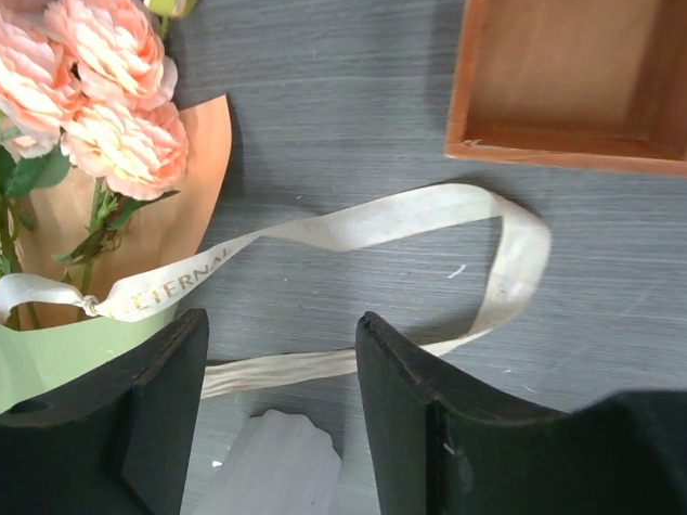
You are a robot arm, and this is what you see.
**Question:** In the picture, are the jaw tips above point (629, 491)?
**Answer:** Yes.

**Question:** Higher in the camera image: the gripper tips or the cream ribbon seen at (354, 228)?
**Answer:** The cream ribbon seen at (354, 228).

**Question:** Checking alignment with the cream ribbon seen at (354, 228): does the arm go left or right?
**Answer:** Right.

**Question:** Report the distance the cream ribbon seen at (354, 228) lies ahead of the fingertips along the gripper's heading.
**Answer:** 0.110 meters.

